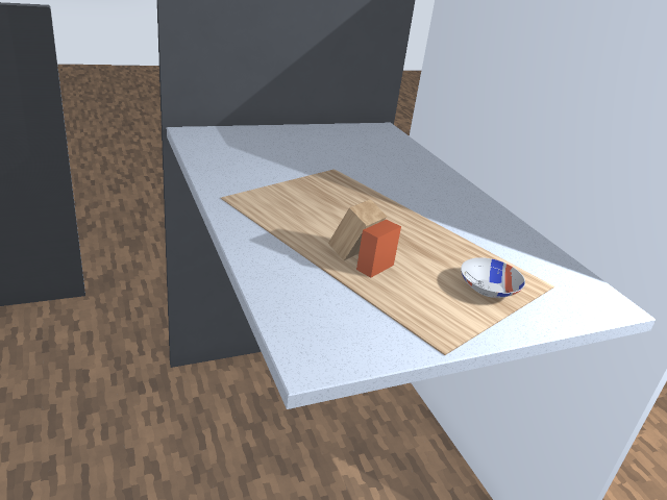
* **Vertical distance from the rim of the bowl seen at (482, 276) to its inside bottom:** 2.8 cm
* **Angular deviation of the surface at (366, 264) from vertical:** 0°
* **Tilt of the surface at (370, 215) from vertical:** 67°
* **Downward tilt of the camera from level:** 30°
